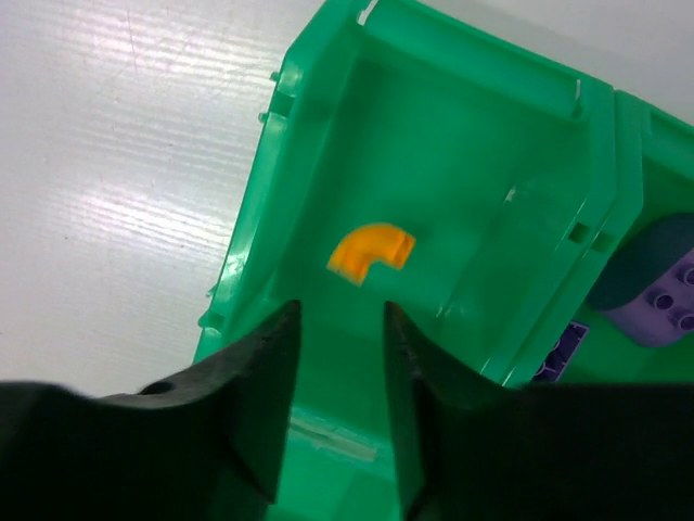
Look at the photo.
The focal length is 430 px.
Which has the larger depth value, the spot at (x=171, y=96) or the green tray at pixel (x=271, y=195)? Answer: My answer is the spot at (x=171, y=96).
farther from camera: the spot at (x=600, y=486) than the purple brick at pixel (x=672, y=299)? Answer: no
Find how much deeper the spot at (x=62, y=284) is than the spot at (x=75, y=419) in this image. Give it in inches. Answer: About 8.9 inches further away.
